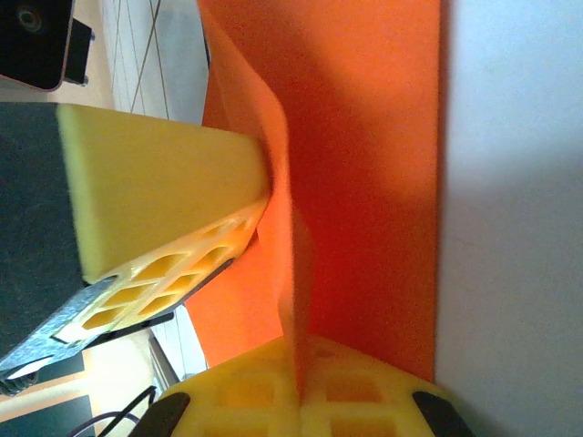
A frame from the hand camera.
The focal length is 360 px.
Q1. Need to know the nearer one: the spot at pixel <405, 396> or the spot at pixel <259, 289>.
A1. The spot at pixel <405, 396> is nearer.

Q2. The spot at pixel <65, 126>: more than 0.1 meters from the lens or not? Write 1 for yes and 0 for no.
A2. 0

Q3. depth of the spot at pixel <127, 257>
A3. I'd estimate 0.063 meters.

Q4. Is the spot at pixel <63, 247> more distant from the camera than 0.1 meters? Write 1 for yes and 0 for no.
A4. 0

Q5. At what distance from the camera does the spot at pixel <347, 88> appear?
A5. 0.075 meters.

Q6. From where this photo was taken, how far away is the spot at pixel <33, 114>?
A6. The spot at pixel <33, 114> sits about 0.068 meters away.

